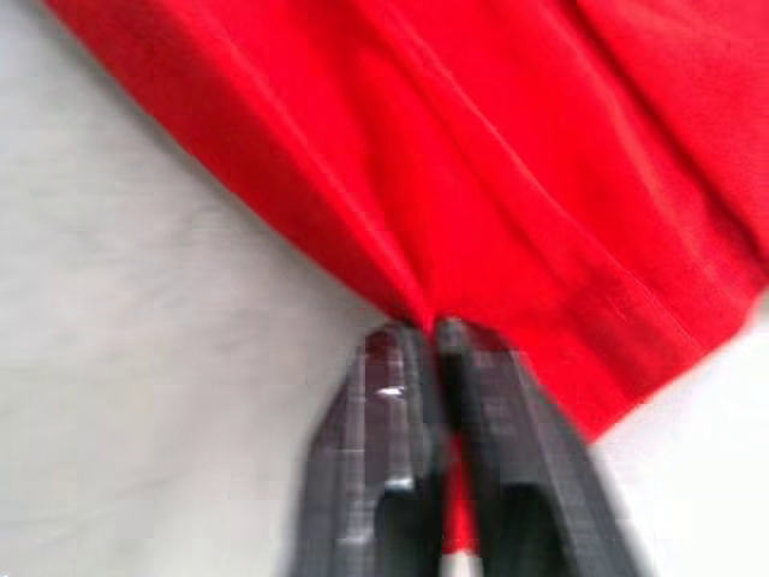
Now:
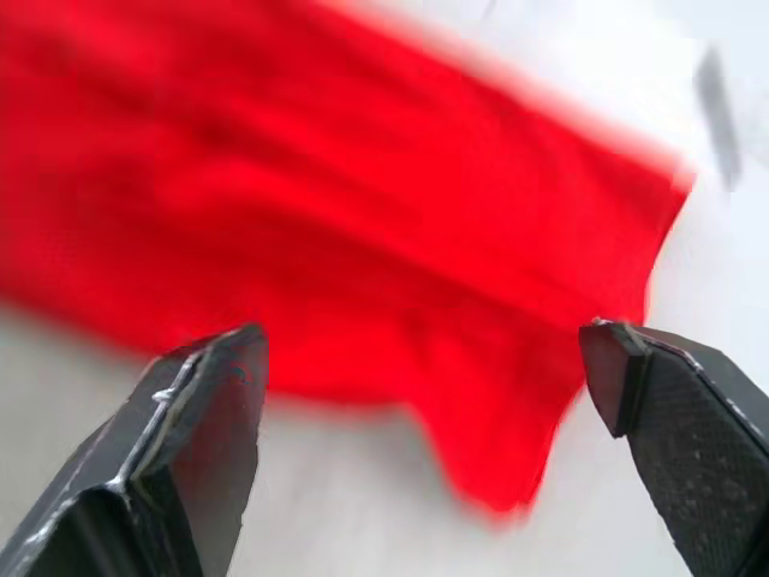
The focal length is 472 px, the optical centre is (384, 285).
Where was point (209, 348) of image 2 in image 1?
on the gripper
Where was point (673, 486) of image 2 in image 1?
on the gripper
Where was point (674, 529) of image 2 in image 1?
on the gripper
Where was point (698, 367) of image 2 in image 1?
on the gripper
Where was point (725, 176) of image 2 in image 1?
out of view
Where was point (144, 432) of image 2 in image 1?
on the gripper
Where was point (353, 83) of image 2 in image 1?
out of view
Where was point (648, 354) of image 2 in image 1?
on the gripper
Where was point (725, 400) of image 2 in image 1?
on the gripper
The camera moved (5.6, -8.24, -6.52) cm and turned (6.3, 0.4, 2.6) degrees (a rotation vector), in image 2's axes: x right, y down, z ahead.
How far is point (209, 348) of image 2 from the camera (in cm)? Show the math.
Same point in image 1: it moves with the camera, so can't triangulate
Depth ≈ 7.8 cm
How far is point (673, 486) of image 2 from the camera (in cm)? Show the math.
Same point in image 1: it moves with the camera, so can't triangulate
Depth ≈ 7.4 cm
